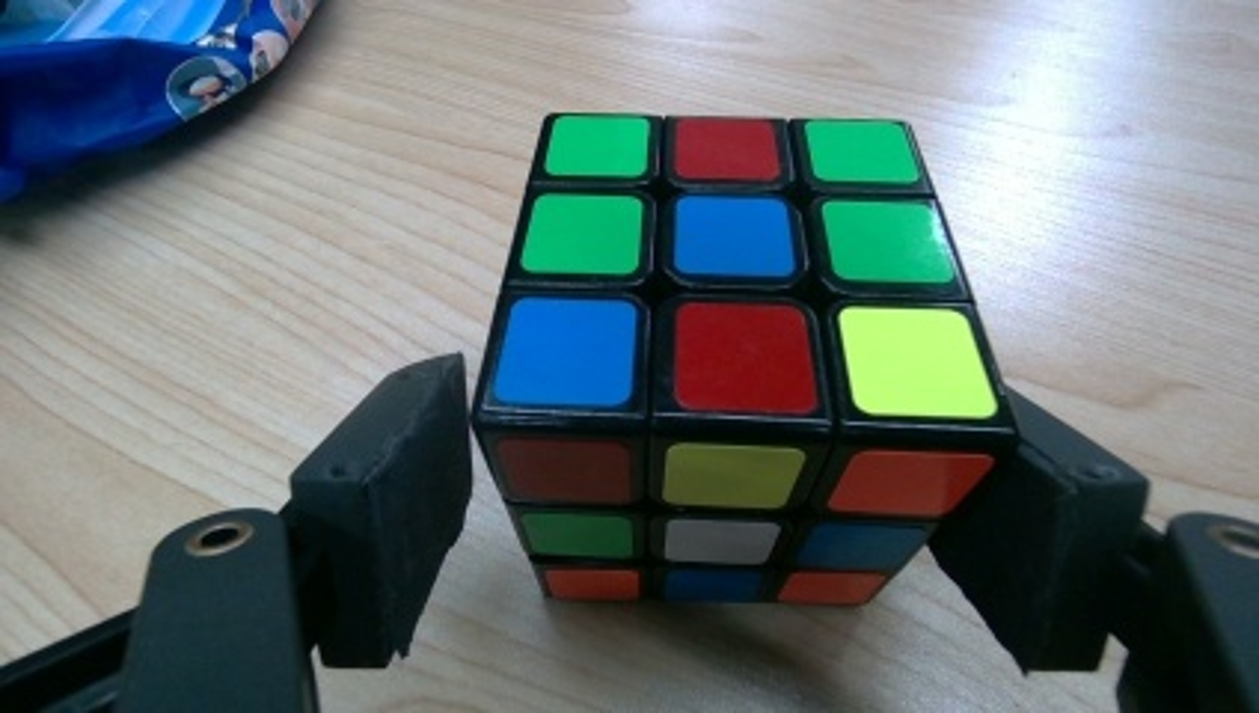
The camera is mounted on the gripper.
Would the camera flash's light be stronger by the time it reached the blue pack than at the scrambled multicoloured puzzle cube at [740, 411]? no
For a viewer looking at a mirror reflection of this photo, which item sits on the right-hand side, the scrambled multicoloured puzzle cube at [740, 411] or the blue pack? the blue pack
Rotating the picture 90 degrees counterclockwise, which would sit farther right, the scrambled multicoloured puzzle cube at [740, 411] or the blue pack? the scrambled multicoloured puzzle cube
Under the convention that brightness falls off with distance from the lens in a depth image, which object shows up more dimly, the blue pack or the scrambled multicoloured puzzle cube at [740, 411]? the blue pack
If a robot mixed up left and right and fetched what it thought was the left one of the scrambled multicoloured puzzle cube at [740, 411] and the blue pack in this image, which would it bring, the blue pack or the scrambled multicoloured puzzle cube at [740, 411]? the scrambled multicoloured puzzle cube
